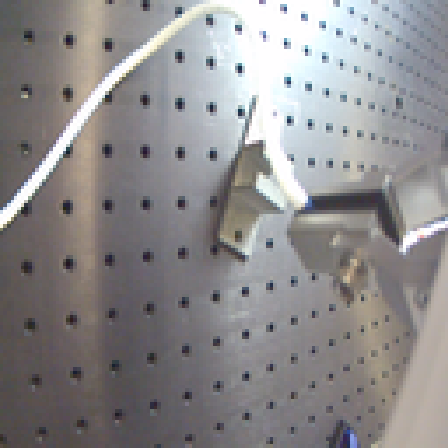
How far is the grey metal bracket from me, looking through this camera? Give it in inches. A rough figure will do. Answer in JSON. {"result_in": 9}
